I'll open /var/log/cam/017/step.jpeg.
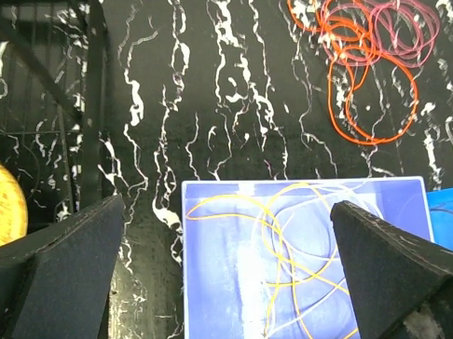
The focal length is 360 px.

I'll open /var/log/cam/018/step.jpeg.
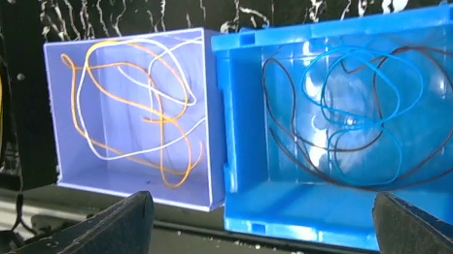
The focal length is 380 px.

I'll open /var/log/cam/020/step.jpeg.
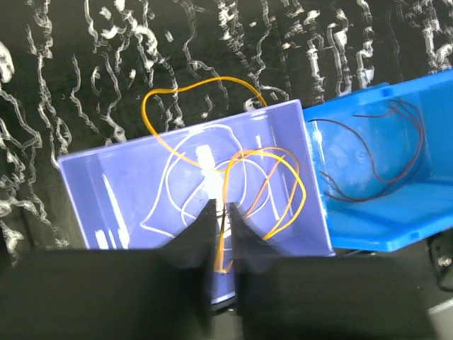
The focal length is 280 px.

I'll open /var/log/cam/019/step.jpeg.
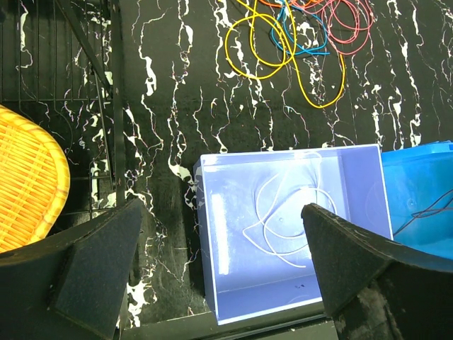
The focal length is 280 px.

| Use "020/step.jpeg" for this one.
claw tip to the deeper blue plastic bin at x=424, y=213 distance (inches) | 10.2 |
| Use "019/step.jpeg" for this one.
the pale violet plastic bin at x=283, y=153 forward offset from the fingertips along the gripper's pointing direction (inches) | 5.3 |
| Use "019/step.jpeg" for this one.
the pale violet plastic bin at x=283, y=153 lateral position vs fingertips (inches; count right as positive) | +2.5 |
